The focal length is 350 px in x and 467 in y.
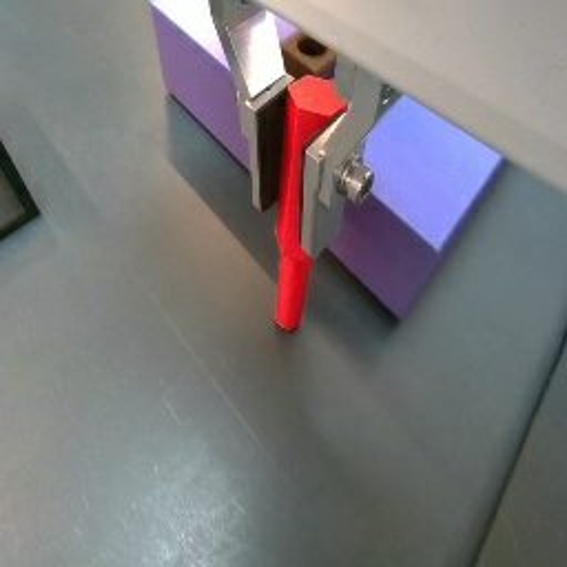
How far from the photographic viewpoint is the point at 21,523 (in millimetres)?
149

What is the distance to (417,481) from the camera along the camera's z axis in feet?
0.543

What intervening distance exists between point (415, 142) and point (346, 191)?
0.301 feet

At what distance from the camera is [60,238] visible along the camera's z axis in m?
0.214

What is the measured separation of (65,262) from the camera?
207 mm

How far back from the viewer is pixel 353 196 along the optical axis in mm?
120

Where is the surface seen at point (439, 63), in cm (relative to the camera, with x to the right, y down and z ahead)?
(2.9, -2.9, 6.1)

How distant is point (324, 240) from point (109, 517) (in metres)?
0.132

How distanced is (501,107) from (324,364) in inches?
5.64

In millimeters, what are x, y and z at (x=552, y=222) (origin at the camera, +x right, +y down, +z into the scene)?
(198, -33, 246)

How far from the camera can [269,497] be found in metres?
0.159

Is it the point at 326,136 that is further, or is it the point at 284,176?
the point at 284,176

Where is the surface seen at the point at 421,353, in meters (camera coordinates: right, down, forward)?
(0.082, 0.030, 0.195)

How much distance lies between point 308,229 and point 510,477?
0.428 ft

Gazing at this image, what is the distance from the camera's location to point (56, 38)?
0.307 metres

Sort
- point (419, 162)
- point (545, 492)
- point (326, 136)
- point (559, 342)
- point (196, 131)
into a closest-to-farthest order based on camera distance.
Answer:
point (326, 136) → point (545, 492) → point (419, 162) → point (559, 342) → point (196, 131)

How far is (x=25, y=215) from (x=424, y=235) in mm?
232

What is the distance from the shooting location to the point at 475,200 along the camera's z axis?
17.7cm

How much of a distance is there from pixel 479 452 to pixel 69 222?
0.257m

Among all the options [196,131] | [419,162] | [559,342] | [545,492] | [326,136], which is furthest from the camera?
[196,131]

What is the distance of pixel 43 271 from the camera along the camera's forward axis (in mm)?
203

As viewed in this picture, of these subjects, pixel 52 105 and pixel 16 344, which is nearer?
pixel 16 344

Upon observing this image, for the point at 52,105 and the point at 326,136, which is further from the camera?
the point at 52,105
